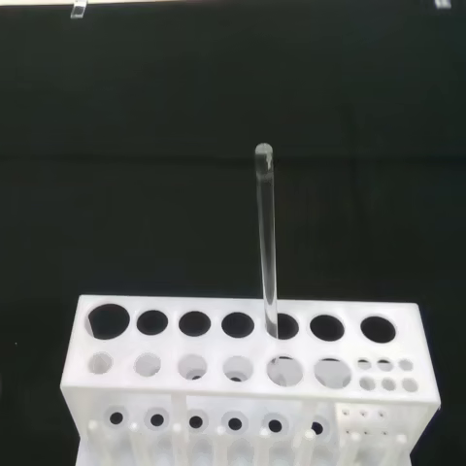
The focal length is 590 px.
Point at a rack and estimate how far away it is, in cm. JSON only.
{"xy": [252, 380], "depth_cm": 36.2}
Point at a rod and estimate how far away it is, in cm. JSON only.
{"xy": [266, 238], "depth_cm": 31.1}
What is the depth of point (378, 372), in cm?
36.0
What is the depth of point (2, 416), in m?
0.456
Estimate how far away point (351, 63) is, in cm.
73.2
